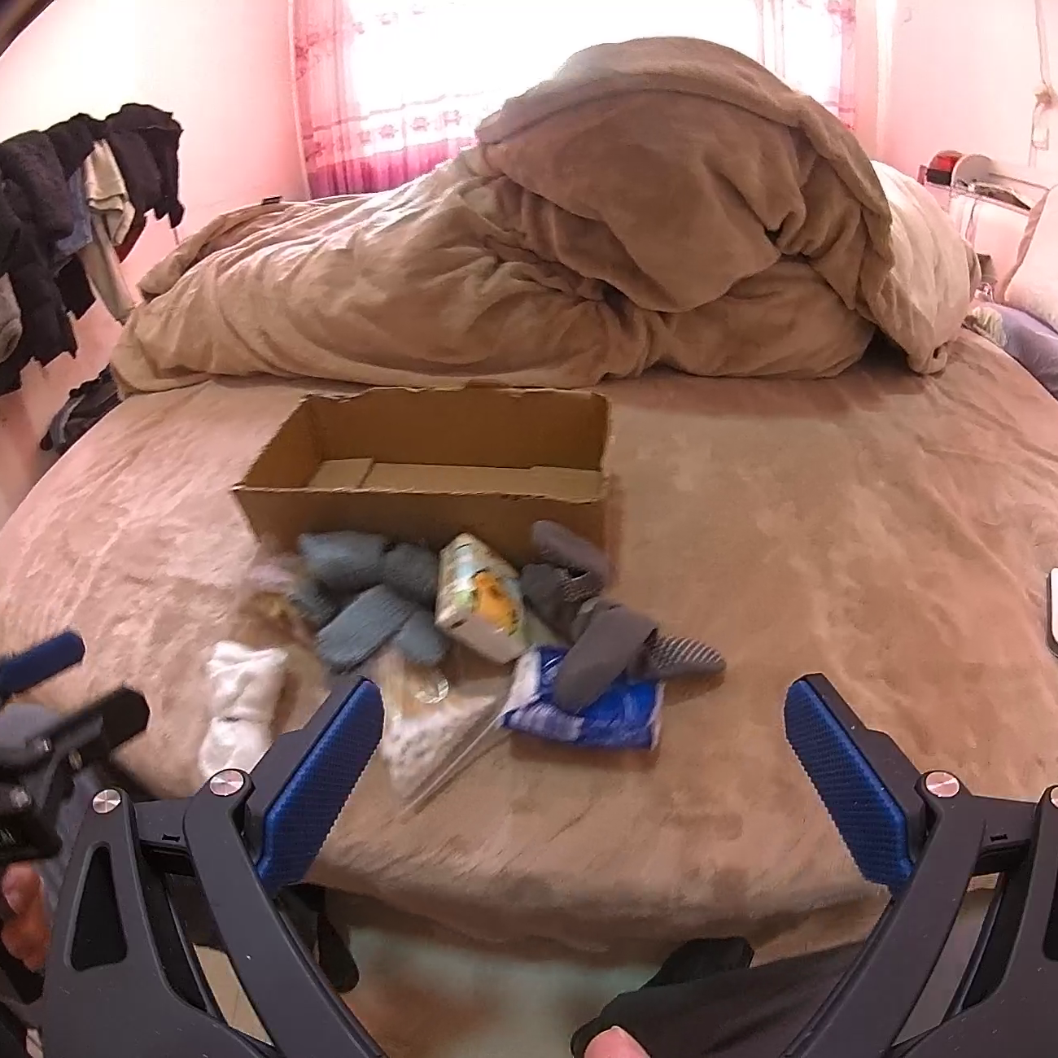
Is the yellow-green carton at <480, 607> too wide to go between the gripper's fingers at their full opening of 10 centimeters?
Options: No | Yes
No
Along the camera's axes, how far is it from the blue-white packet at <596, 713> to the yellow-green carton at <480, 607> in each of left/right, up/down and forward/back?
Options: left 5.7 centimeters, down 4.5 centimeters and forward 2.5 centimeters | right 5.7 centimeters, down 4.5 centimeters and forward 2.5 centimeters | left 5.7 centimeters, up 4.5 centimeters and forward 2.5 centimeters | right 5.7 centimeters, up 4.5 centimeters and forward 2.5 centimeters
left 5.7 centimeters, up 4.5 centimeters and forward 2.5 centimeters
